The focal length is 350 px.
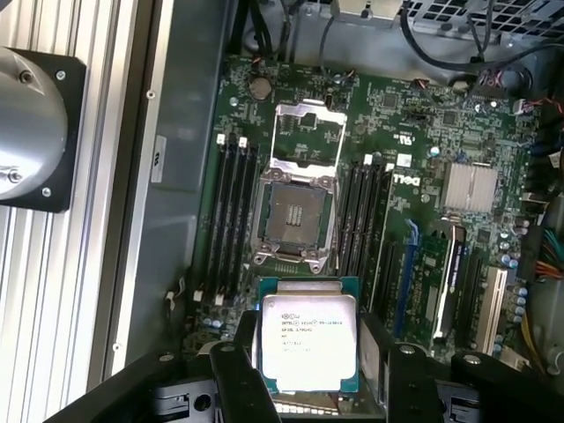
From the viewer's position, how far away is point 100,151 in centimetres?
35.9

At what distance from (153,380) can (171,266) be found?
20.7 cm

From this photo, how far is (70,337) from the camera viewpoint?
0.368 m

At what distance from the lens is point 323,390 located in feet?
0.509

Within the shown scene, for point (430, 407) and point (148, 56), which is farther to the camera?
point (148, 56)

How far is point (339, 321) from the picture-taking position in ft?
0.501

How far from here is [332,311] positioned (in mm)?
153

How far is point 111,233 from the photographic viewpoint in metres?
0.186

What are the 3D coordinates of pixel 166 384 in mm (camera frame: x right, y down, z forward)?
(-33, 47, 96)

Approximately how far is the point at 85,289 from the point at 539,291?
17.63 inches

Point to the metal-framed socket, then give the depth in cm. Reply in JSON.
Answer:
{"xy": [293, 219], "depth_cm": 33.2}

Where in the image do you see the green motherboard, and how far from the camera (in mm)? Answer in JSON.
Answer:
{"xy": [414, 163], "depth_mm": 330}

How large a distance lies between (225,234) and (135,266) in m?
0.148

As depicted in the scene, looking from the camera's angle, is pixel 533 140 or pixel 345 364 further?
pixel 533 140

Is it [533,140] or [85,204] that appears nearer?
[533,140]

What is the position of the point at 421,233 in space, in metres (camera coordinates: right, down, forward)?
(0.128, 0.017, 0.321)

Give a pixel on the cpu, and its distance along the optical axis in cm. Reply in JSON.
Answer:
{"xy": [307, 339], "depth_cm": 15.3}

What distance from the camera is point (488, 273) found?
329mm

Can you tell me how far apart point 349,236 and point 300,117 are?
122 millimetres

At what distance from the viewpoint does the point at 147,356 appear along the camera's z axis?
0.105 metres
